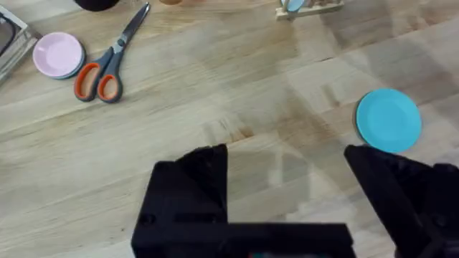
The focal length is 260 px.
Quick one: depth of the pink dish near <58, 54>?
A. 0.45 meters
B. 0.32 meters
A

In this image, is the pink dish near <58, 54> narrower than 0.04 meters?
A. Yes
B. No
B

